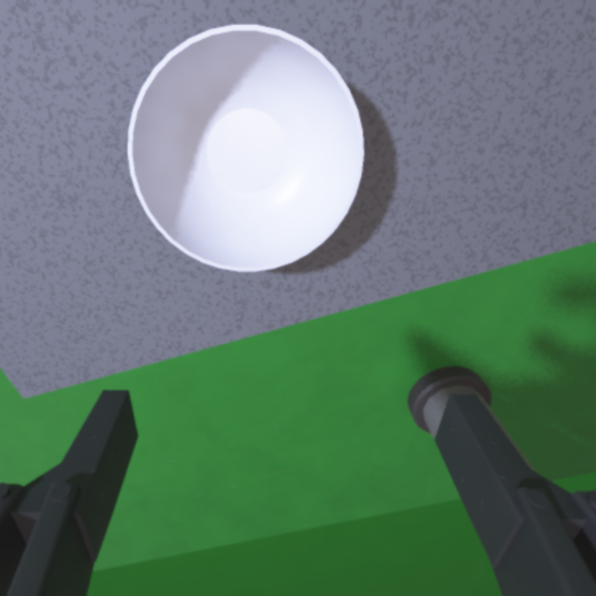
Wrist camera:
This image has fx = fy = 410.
Need depth of the bowl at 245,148 from the camera.
It's about 34.8 centimetres away.

Give the horizontal offset in the image from the fingertips to the bowl.
Something like 2.4 centimetres to the left.

How far forward of the tool tip is the spot at 407,350, along the tool axis?
Still 26.3 centimetres.

Would the hand remain short of the spot at 101,339 following a 13 centimetres forward move along its axis? (yes/no)
Yes

quick check: the spot at 101,339 left or right of the tool tip
left

